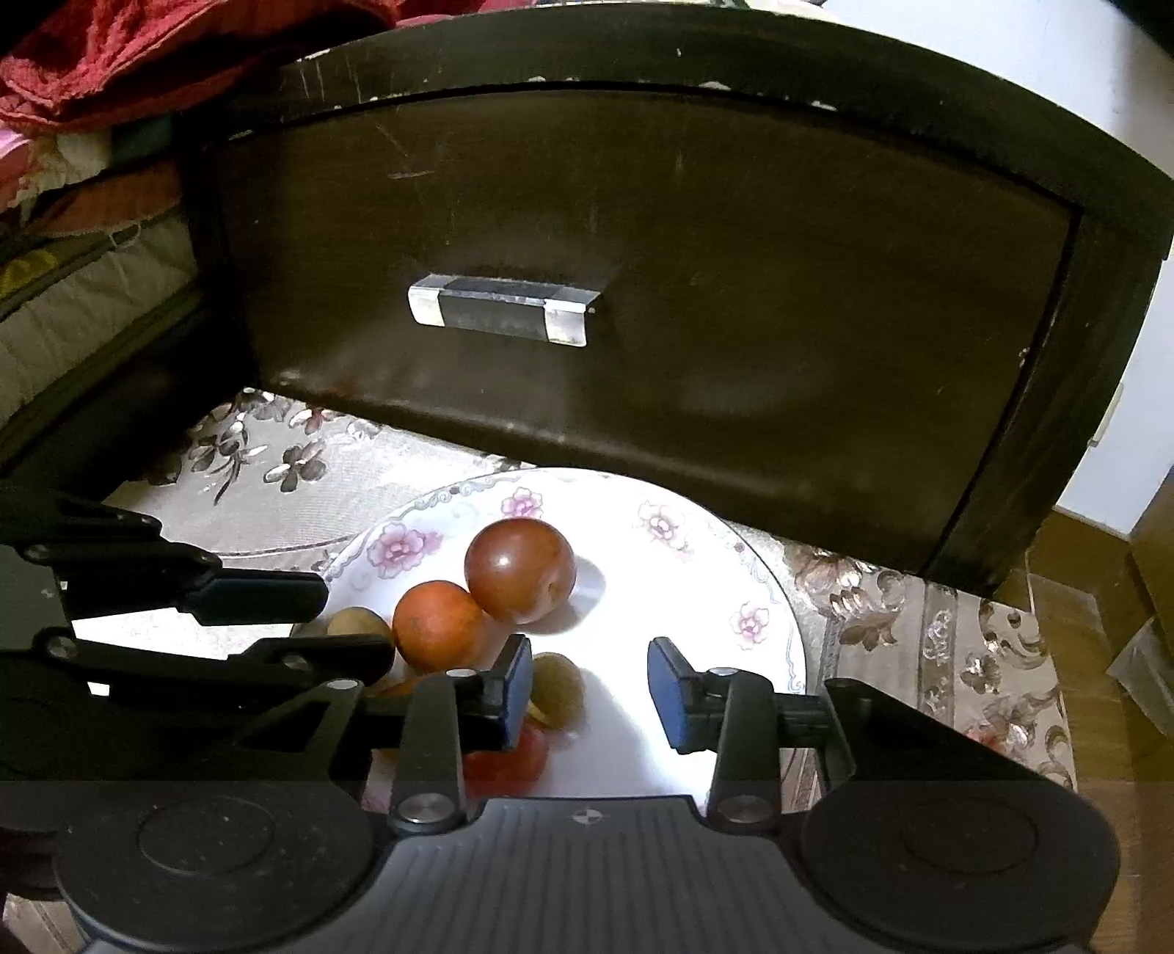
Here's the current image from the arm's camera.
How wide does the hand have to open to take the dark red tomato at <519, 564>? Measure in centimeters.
4 centimeters

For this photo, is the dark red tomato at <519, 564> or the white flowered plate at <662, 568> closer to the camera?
the dark red tomato

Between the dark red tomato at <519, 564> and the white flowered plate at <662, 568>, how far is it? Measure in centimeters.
6 centimeters

